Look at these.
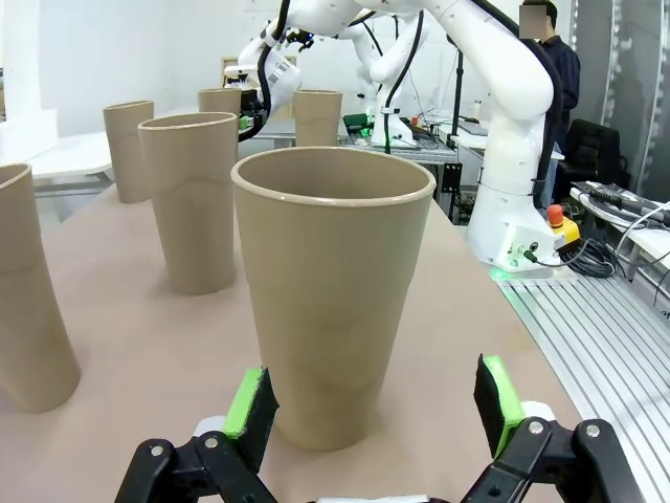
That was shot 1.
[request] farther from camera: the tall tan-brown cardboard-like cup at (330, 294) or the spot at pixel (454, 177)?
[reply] The spot at pixel (454, 177)
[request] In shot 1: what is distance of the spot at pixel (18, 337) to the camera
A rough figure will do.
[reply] 17 cm
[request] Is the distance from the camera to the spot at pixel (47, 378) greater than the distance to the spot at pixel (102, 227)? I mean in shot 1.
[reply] No
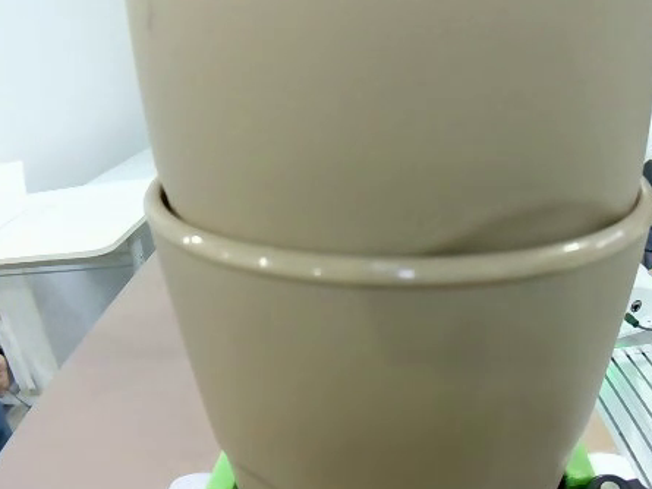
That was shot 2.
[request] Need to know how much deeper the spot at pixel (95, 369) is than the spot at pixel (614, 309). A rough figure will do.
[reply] 53 cm
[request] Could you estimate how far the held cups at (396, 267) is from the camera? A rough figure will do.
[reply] 6 cm
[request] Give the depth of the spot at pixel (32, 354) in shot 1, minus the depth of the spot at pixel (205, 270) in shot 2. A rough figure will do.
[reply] 12 cm
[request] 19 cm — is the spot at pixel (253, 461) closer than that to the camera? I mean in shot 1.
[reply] Yes
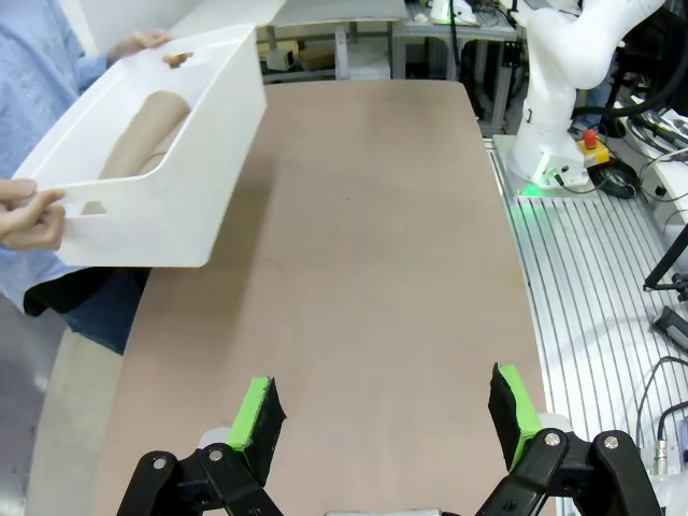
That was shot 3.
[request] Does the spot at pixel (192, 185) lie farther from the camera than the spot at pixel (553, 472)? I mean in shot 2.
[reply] No
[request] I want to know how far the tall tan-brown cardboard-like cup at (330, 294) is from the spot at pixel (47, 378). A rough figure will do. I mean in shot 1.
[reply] 22 cm
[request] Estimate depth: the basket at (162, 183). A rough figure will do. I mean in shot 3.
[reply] 33 cm
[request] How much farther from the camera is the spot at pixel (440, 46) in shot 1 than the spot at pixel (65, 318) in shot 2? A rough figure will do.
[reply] 54 cm
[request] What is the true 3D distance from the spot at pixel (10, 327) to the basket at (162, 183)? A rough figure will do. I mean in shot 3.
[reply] 223 cm
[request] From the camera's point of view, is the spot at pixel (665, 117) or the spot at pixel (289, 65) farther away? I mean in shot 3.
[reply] The spot at pixel (289, 65)
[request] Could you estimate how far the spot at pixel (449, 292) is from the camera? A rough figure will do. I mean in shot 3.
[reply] 55 cm
